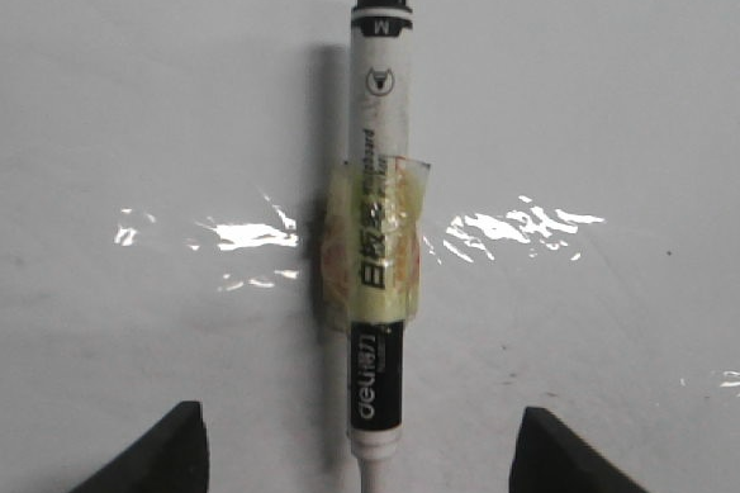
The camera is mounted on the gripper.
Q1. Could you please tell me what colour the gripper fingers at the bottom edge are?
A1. Black

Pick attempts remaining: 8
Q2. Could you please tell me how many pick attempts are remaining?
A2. There are 8 pick attempts remaining.

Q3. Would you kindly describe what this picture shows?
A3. A white and black deli marker with yellowish tape wrapped around its middle lies on a glossy pale grey surface, with two dark gripper fingers at the bottom edge.

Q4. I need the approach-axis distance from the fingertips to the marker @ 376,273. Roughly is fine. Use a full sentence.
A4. Projected onto the approach axis, the distance from the fingertips to the marker @ 376,273 comes to 5 cm.

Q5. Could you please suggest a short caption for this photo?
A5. Taped whiteboard marker on a shiny surface

